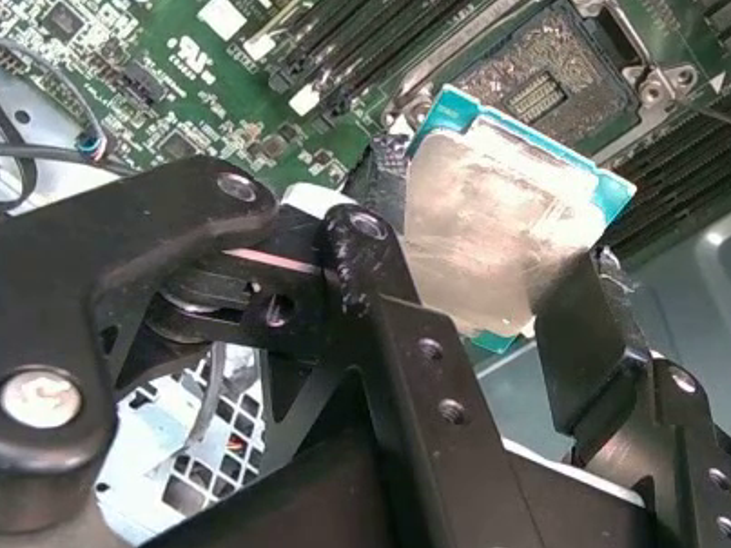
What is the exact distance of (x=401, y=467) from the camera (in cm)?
7.3

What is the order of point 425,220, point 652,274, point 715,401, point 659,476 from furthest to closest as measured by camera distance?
1. point 652,274
2. point 715,401
3. point 425,220
4. point 659,476

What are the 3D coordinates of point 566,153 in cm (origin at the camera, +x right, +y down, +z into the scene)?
(3.8, -2.3, 13.4)

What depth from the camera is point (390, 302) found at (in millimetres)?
93

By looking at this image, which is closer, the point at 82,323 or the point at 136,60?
the point at 82,323

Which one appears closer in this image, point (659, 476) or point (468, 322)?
point (659, 476)

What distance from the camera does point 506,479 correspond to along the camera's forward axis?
7.3 cm

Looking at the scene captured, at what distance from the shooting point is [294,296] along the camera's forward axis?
0.114 metres

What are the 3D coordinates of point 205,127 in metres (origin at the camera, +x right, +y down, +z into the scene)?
(-0.061, -0.057, 0.286)

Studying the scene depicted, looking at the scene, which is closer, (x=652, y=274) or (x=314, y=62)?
(x=314, y=62)

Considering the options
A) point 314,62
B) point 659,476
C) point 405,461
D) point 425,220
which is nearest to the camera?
point 405,461

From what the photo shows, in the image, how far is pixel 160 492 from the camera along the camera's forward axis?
0.305m

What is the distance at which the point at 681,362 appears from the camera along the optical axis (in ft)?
0.832

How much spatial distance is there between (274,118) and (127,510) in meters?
0.164

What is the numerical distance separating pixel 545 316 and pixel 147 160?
0.668 feet

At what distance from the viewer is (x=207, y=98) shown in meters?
0.279

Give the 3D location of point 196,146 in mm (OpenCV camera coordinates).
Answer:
(-66, -50, 291)

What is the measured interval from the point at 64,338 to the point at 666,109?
24.2cm

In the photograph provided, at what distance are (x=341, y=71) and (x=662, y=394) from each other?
0.188 metres

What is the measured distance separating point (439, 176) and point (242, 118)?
0.165 metres

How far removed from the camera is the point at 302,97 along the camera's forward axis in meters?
0.256

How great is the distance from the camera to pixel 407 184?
134 mm

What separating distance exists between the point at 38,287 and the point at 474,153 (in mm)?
81
